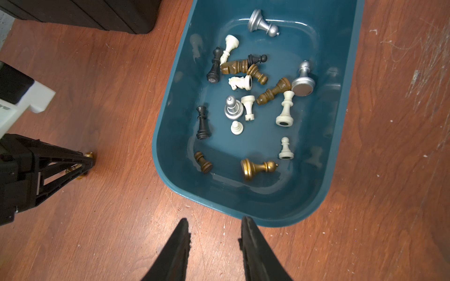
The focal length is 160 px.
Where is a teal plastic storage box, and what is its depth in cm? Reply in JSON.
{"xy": [162, 155], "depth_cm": 16.5}
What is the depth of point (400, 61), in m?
0.18
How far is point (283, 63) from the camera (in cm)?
20.8
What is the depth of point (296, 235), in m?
0.18
